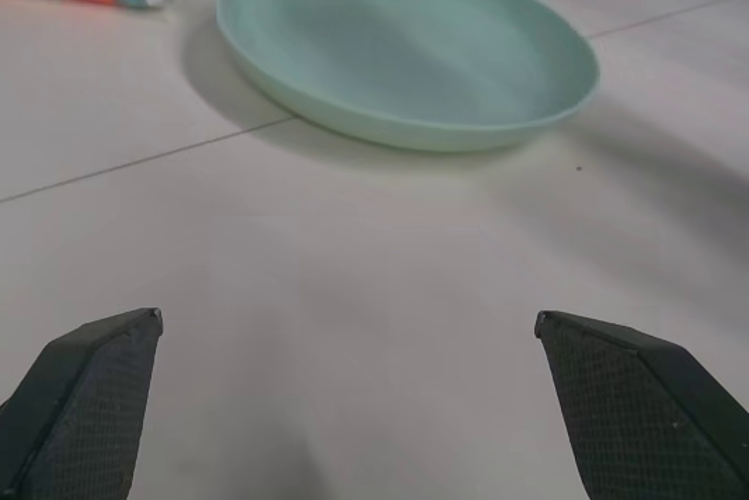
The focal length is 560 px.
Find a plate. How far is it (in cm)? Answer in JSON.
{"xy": [407, 47], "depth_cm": 30.7}
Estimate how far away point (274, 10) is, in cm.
30.7
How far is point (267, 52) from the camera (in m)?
0.28
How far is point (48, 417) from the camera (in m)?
0.06
